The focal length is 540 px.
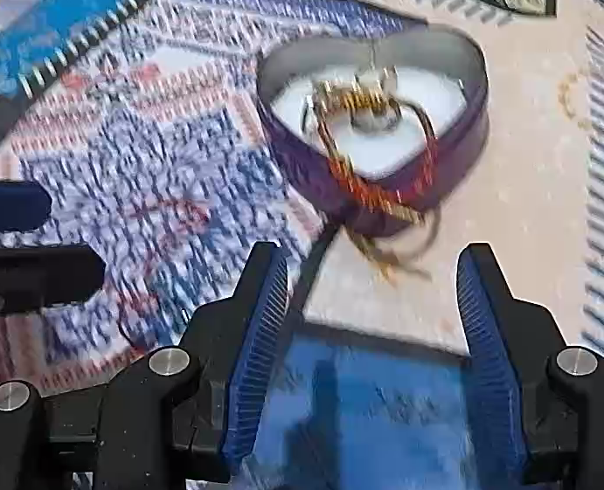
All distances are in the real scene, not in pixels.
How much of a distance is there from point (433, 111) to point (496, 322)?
0.14 m

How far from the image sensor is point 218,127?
252 millimetres

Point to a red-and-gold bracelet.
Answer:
(382,196)

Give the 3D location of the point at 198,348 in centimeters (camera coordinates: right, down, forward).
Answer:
(-1.8, 1.8, 9.1)

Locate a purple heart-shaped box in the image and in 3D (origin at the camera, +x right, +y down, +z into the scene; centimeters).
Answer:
(372, 118), at (2.9, -5.2, 21.5)

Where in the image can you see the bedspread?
(601,144)

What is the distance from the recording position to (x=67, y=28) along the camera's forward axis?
11.17 inches

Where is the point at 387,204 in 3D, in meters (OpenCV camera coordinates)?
(0.027, -0.013, 0.170)

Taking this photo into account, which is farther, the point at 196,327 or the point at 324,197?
the point at 324,197

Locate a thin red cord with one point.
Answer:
(190, 208)

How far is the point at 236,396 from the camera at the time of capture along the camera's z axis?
0.08 m

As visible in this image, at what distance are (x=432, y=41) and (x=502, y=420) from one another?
19.6cm

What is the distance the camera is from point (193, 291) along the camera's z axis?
0.656 ft

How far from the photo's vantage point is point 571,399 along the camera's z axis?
0.07 metres

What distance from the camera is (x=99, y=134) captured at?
0.830 ft

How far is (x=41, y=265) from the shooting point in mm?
144

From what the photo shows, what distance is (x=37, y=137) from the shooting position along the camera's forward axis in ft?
0.79

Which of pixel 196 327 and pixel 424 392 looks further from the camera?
pixel 424 392

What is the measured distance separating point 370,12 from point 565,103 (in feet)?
0.40

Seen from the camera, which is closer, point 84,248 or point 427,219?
point 84,248
